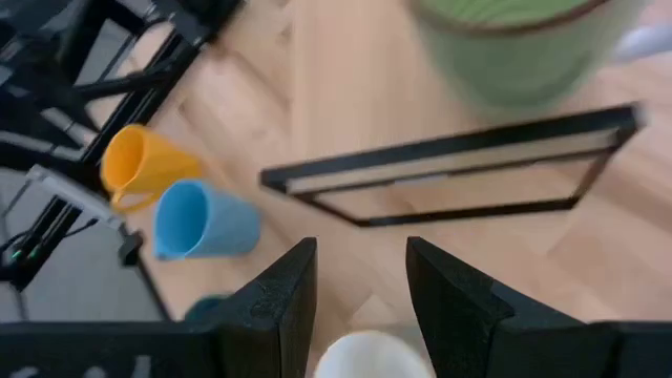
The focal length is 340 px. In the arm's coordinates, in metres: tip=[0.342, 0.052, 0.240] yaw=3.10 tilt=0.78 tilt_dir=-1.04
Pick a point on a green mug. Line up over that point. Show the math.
Green mug: pixel (521, 42)
Spot straight below the gripper: (468, 274)
Offset right in the picture ~ 0.053 m
Offset up in the picture ~ 0.066 m
Picture right, in the arm's axes = (cos(yaw), sin(yaw)) = (cos(3.10), sin(3.10)) = (-0.999, 0.042)
Picture up, in the arm's axes = (-sin(yaw), cos(yaw)) = (-0.042, -0.999)
Move = offset right * picture right + offset up * picture up = 0.053 * (-0.999, 0.042) + 0.066 * (-0.042, -0.999) = (-0.056, -0.064) m
New position = tip + move = (0.342, 0.052) + (-0.056, -0.064) = (0.286, -0.012) m
Distance to move = sqrt((-0.056)**2 + (-0.064)**2) = 0.085 m
Lined up already (within 0.02 m)? 0.085 >= 0.02, so no
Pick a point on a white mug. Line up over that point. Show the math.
White mug: pixel (370, 360)
Spot straight below the gripper: (468, 274)
Offset right in the picture ~ -0.056 m
Offset up in the picture ~ -0.060 m
Picture right, in the arm's axes = (cos(yaw), sin(yaw)) = (cos(3.10), sin(3.10)) = (-0.999, 0.042)
Picture up, in the arm's axes = (-sin(yaw), cos(yaw)) = (-0.042, -0.999)
Move = offset right * picture right + offset up * picture up = -0.056 * (-0.999, 0.042) + (-0.060) * (-0.042, -0.999) = (0.058, 0.058) m
New position = tip + move = (0.342, 0.052) + (0.058, 0.058) = (0.400, 0.110) m
Distance to move = sqrt(0.058**2 + 0.058**2) = 0.082 m
Lined up already (within 0.02 m)? 0.082 >= 0.02, so no
